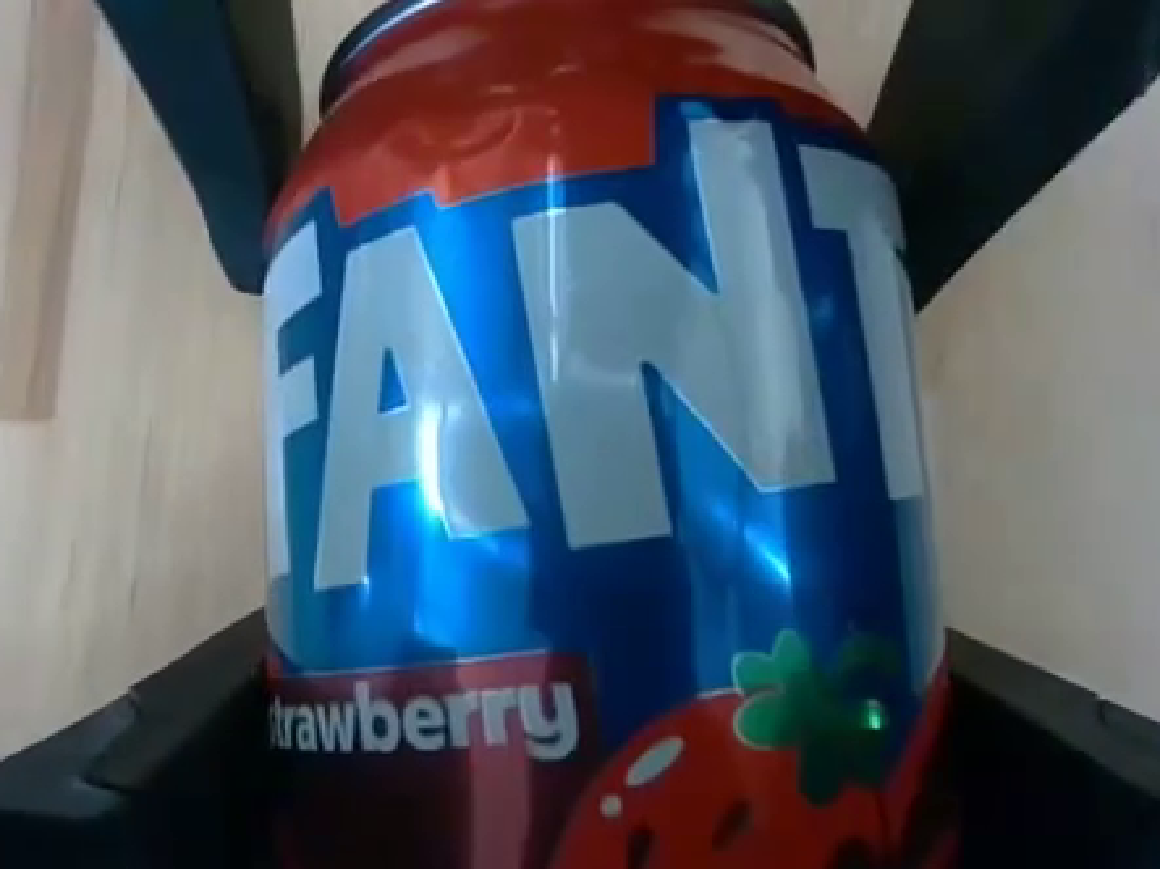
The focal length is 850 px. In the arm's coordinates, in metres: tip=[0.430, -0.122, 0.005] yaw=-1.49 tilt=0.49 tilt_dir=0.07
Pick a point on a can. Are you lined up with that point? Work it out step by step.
Can: pixel (611, 676)
Going straight down, the gripper lands at: (588, 625)
Error right in the picture: about -0.003 m
Error up in the picture: about -0.003 m
Picture right, in the arm's axes = (cos(yaw), sin(yaw)) = (cos(-1.49), sin(-1.49)) = (0.081, -0.997)
Picture up, in the arm's axes = (-sin(yaw), cos(yaw)) = (0.997, 0.081)
Move = error right * picture right + error up * picture up = -0.003 * (0.081, -0.997) + (-0.003) * (0.997, 0.081) = (-0.003, 0.003) m
Target = tip + move = (0.430, -0.122) + (-0.003, 0.003) = (0.427, -0.119) m
Distance to move = sqrt((-0.003)^2 + 0.003^2) = 0.004 m
Lined up (within 0.02 m)? 0.004 < 0.02, so yes
